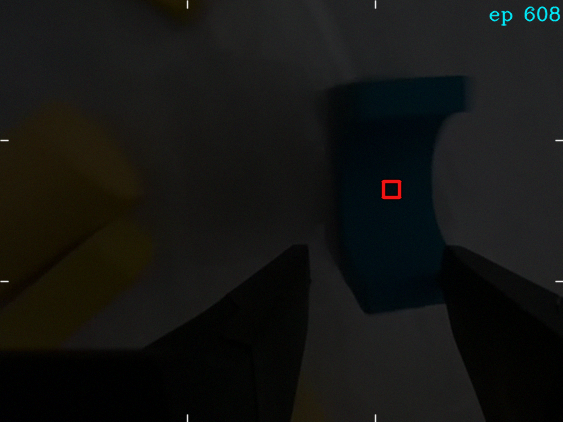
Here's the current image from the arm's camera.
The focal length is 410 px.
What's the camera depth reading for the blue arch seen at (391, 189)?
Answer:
122 millimetres
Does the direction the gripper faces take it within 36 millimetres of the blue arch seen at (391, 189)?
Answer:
Yes
